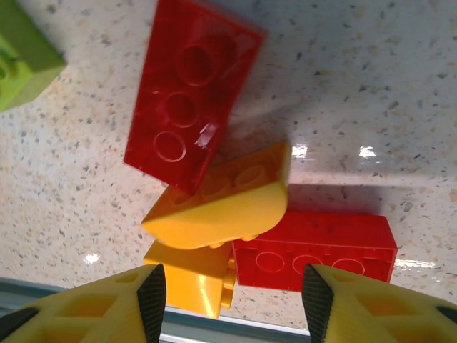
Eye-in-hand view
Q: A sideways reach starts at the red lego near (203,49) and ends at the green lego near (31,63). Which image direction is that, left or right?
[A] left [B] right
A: A
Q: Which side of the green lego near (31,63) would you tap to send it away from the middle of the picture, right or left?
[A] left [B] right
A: B
